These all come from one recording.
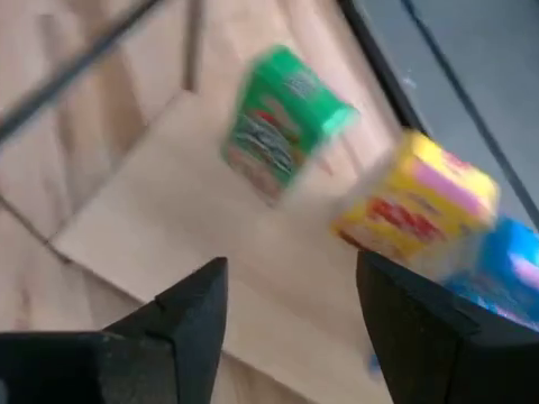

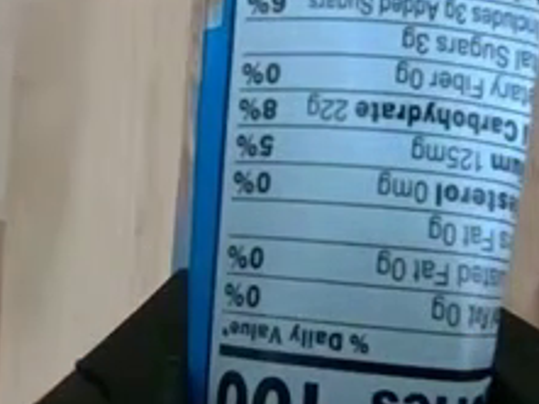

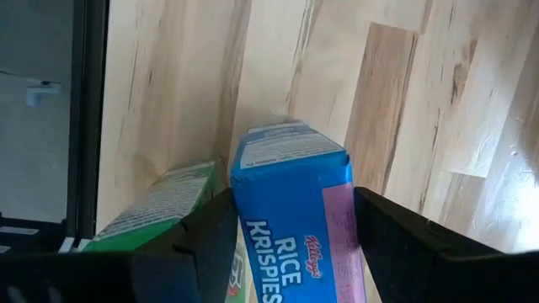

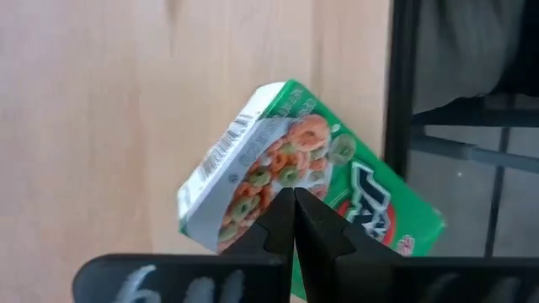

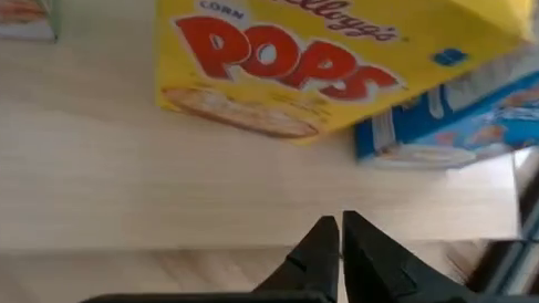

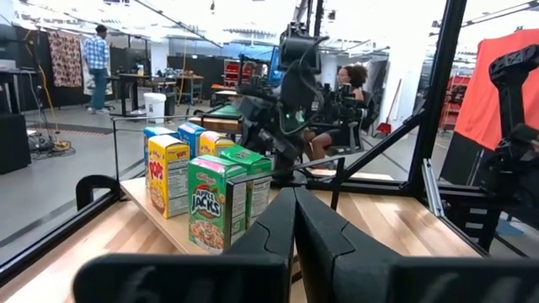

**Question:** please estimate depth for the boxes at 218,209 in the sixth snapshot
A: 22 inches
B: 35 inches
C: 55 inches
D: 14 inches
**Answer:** D: 14 inches

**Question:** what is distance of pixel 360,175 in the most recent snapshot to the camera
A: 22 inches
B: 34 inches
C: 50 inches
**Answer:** B: 34 inches

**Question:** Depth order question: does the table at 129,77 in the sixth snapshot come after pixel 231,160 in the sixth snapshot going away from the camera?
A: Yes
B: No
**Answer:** A: Yes

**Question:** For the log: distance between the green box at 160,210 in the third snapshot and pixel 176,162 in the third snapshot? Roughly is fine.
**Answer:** 4 inches

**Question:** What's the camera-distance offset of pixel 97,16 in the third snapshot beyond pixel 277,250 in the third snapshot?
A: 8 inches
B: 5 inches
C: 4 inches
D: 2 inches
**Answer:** C: 4 inches

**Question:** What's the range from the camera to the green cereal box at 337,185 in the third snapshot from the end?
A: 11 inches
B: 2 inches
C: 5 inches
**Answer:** C: 5 inches

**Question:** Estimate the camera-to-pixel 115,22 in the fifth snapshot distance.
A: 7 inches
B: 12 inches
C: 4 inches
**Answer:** A: 7 inches

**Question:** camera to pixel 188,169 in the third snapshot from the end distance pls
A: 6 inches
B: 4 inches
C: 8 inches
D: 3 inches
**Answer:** A: 6 inches

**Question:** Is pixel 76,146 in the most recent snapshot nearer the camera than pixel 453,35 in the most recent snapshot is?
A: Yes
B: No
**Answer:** B: No

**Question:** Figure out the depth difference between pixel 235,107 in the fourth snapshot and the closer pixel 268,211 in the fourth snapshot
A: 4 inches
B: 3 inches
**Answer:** B: 3 inches

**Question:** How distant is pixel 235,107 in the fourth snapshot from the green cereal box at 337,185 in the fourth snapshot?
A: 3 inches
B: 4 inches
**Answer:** A: 3 inches

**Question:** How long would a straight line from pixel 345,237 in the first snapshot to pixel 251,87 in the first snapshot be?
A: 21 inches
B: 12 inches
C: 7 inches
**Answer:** C: 7 inches

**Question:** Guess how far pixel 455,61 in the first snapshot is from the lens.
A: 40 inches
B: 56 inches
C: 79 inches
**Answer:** C: 79 inches

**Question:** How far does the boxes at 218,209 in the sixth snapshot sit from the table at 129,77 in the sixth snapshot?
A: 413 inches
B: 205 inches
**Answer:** B: 205 inches

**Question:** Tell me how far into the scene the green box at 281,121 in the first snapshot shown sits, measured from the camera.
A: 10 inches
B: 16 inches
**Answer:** A: 10 inches

